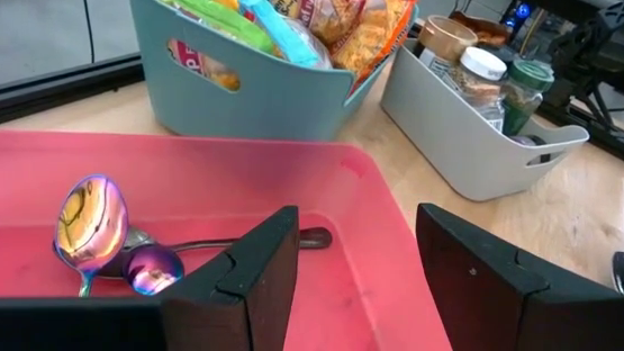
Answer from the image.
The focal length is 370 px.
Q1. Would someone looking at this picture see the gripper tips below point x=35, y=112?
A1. Yes.

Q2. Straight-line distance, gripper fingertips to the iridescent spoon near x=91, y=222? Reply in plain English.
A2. Straight-line range from the fingertips to the iridescent spoon near x=91, y=222: 162 mm.

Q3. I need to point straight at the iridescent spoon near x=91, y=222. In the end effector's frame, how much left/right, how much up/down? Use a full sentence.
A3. Aligning the claw with the iridescent spoon near x=91, y=222 in the tool frame takes 135 mm left and 47 mm down.

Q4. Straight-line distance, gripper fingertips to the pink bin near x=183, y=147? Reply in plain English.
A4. Straight-line range from the fingertips to the pink bin near x=183, y=147: 149 mm.

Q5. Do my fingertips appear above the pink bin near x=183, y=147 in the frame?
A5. No.

